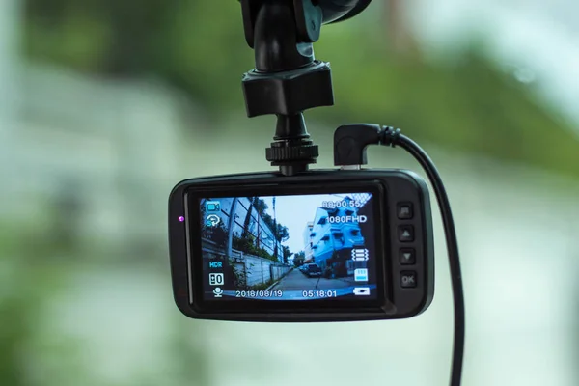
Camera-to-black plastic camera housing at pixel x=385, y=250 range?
365 mm.
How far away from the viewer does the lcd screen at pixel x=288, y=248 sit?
381 mm.
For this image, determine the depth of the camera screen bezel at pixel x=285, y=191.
375 mm.
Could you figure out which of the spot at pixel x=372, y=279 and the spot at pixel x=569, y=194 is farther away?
The spot at pixel x=569, y=194.
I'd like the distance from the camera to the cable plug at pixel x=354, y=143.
374 mm.
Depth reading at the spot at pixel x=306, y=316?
377 mm.
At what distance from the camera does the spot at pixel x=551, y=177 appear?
496 mm.
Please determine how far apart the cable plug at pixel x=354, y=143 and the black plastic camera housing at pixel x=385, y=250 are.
39 mm.
